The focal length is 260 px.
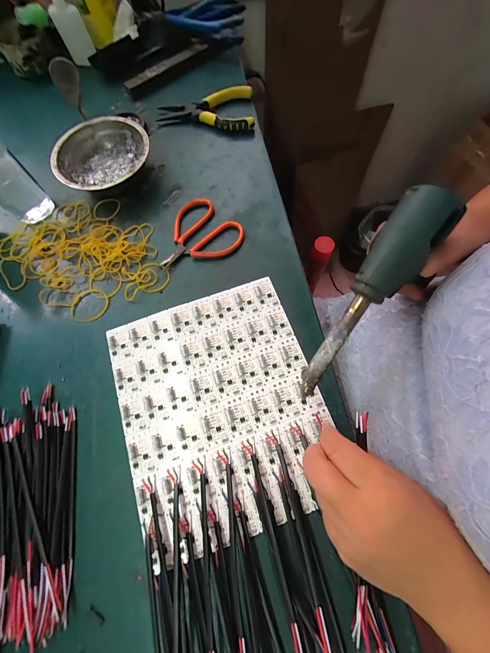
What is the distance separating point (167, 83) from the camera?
16.07 inches

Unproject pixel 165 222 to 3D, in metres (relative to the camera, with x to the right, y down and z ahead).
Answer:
(-0.107, -0.141, 0.347)

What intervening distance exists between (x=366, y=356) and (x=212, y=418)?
0.582 ft

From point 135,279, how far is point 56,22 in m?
0.461

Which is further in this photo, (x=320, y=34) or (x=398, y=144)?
(x=398, y=144)

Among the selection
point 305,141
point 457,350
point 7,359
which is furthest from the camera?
point 305,141

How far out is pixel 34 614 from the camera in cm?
21.1

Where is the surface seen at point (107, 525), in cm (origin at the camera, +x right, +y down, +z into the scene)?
(-12.8, 18.4, 23.8)

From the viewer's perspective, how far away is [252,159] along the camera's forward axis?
0.370 m

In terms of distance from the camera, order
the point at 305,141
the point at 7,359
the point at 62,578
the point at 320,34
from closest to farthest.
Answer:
the point at 62,578 < the point at 7,359 < the point at 320,34 < the point at 305,141

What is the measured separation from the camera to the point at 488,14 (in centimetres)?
50.2

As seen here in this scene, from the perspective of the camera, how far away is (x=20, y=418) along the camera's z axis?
0.265 meters

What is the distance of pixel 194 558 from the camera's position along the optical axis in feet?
0.745

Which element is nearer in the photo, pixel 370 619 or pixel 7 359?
pixel 370 619

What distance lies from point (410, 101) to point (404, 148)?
0.162m

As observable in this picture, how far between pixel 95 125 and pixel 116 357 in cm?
32.5

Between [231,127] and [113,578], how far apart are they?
0.546 metres

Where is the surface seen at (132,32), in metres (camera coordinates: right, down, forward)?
(-0.178, -0.468, 0.406)

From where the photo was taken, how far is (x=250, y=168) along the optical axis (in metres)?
0.366

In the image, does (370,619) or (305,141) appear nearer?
(370,619)

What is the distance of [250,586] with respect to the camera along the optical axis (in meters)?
0.217

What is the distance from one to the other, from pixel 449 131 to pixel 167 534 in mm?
1166

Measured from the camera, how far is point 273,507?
0.780 feet
